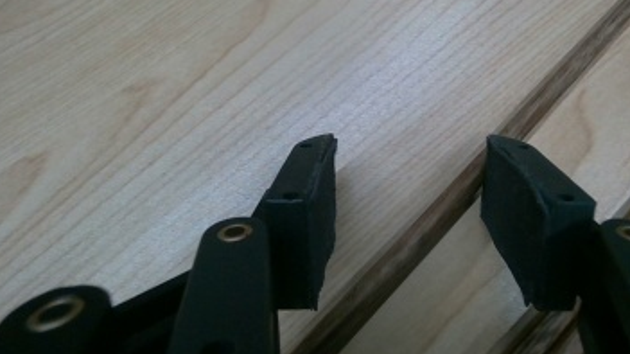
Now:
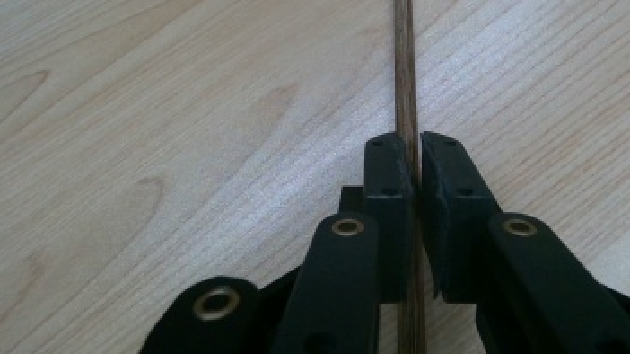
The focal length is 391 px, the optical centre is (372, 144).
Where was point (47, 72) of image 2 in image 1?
out of view
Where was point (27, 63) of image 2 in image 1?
out of view
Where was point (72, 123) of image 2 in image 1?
out of view
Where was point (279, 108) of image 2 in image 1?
[24, 181]
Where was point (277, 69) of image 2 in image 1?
[27, 136]
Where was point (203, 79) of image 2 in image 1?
out of view
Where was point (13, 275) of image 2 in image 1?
out of view
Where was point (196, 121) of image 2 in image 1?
out of view
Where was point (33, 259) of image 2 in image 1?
out of view
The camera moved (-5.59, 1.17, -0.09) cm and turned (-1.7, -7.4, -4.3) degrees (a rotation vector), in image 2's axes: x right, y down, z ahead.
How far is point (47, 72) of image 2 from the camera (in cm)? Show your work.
In image 1: out of view, so can't triangulate
Depth by eye ≈ 13.9 cm
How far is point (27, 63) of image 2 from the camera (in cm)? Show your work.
In image 1: out of view, so can't triangulate
Depth by eye ≈ 14.1 cm
